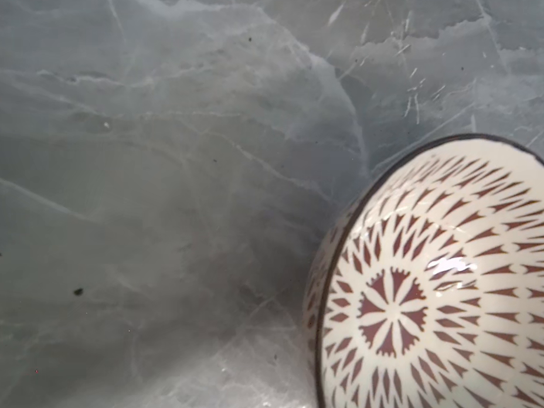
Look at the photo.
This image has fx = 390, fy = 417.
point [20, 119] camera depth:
13.2cm.
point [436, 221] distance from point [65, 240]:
13.6cm.
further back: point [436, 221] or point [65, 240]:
Point [436, 221].
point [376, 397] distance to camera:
14.6cm.
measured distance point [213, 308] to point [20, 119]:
8.7cm.
